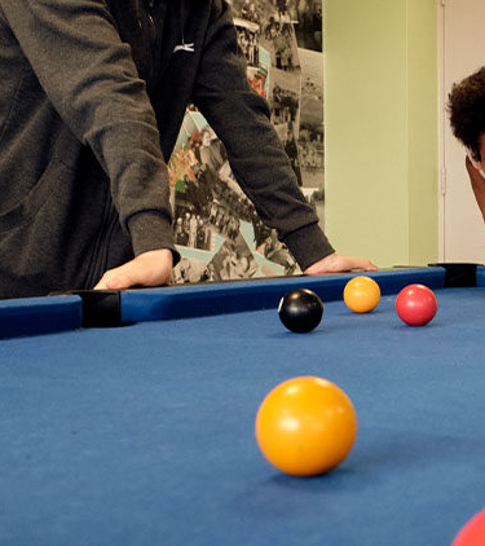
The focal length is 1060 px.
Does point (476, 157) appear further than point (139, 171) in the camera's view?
Yes

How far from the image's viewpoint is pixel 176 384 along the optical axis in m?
1.40

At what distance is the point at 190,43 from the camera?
2794 mm

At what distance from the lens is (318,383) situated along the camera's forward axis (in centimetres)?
98

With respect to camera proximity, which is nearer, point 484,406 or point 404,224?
point 484,406

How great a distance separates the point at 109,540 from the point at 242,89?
2.34 m

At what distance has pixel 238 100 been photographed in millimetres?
2980

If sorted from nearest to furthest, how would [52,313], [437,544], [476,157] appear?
[437,544]
[52,313]
[476,157]

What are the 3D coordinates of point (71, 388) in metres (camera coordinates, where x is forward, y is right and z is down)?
(1.38, -0.22, 0.15)

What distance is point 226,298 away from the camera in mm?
2335

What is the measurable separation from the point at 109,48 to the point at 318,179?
3.51m

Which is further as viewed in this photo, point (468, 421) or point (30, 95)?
point (30, 95)

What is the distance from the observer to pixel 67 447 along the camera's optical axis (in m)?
1.04

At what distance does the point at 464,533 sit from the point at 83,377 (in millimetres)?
959

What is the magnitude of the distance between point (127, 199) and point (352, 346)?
2.04ft

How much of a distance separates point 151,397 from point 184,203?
3.57 m

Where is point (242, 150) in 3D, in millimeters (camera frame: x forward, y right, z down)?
(3042, 2, -346)

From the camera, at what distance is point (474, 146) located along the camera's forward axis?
342 centimetres

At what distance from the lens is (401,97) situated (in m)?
5.44

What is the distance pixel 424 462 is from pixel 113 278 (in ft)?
4.49

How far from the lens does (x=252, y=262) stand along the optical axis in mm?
5298

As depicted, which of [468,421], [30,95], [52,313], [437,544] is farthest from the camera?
[30,95]

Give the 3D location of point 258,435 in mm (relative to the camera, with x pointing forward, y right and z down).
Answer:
(969, 14, 149)
